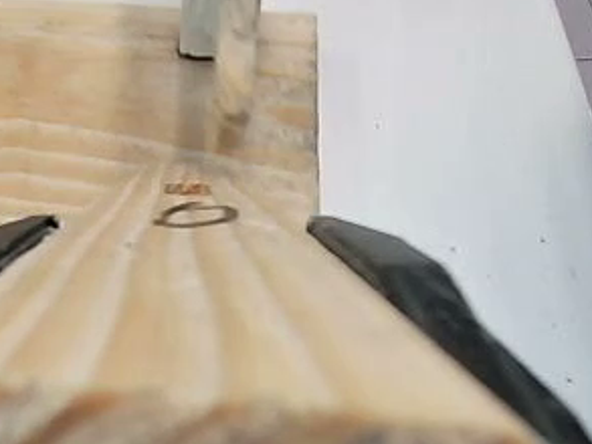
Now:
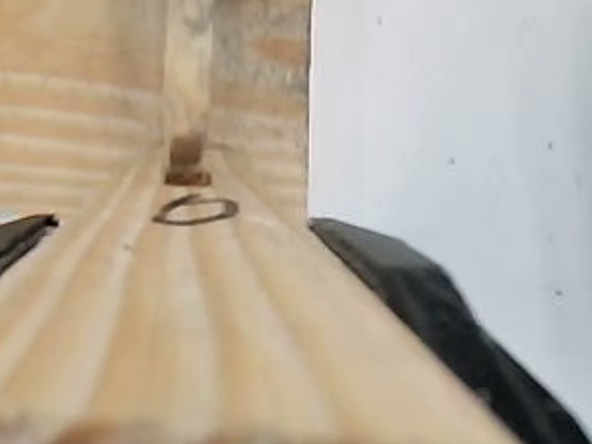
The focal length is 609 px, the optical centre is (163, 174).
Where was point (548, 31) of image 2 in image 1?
[527, 143]
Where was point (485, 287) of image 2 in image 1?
hidden
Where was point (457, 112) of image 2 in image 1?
[455, 205]
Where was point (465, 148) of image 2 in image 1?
[466, 238]
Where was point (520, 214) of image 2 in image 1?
[524, 302]
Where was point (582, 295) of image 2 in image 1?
out of view
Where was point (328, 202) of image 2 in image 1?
hidden
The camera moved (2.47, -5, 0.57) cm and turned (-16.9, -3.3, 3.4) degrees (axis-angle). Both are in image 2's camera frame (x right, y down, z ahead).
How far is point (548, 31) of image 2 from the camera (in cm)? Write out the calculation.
Same point in image 1: (527, 143)
Lens distortion: small
Corrected for the turn = (527, 143) rotated by (16.9, 3.3, -3.4) degrees = (596, -76)
Disparity in y = -76 - 31 = -107 px
Pixels from centre = -76 - 174 = -250 px
Depth = (focal length × move down - pixels from centre × move ahead) / disparity = (609 × (-5) - (-250) × 0.57) / (-107) = (-3045 - (-142.5)) / (-107) = -2902.5 / (-107) = 27.1 cm
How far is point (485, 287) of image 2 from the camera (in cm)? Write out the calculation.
Same point in image 1: hidden, so can't triangulate
Depth by eye ≈ 25.5 cm
